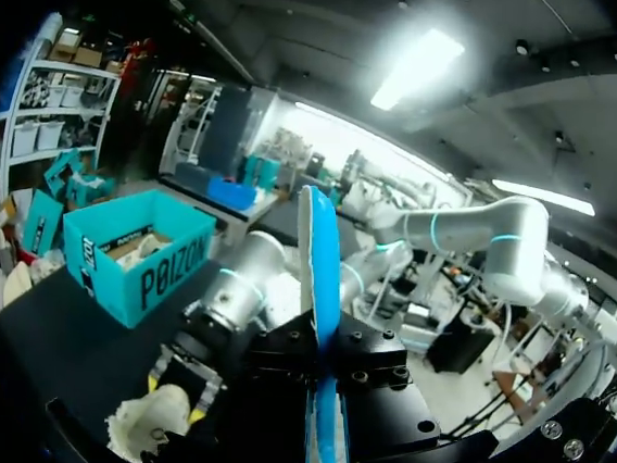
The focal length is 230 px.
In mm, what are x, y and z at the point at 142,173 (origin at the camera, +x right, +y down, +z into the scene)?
(-3562, -1216, 3858)

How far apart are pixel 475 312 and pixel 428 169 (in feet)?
13.055

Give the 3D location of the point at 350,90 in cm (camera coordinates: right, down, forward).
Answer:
(90.4, -321.3, 447.8)

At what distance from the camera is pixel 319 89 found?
4.647m

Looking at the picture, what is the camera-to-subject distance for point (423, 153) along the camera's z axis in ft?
15.069

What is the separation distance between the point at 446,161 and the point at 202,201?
522.4 centimetres

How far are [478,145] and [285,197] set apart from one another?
379.5 centimetres

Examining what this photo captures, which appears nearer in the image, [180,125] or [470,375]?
[470,375]

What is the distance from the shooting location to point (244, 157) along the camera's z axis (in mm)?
2055

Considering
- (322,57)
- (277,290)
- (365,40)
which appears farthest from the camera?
(322,57)

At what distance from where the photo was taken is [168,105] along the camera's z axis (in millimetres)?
3841

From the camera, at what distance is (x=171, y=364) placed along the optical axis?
0.293 metres

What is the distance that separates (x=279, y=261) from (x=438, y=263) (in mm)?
1902

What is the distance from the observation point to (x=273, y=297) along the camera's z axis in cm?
42.5

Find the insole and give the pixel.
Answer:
(320, 277)

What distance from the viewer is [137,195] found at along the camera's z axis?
0.607m

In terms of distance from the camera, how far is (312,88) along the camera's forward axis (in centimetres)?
466.0

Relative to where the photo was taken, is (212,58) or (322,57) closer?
(322,57)
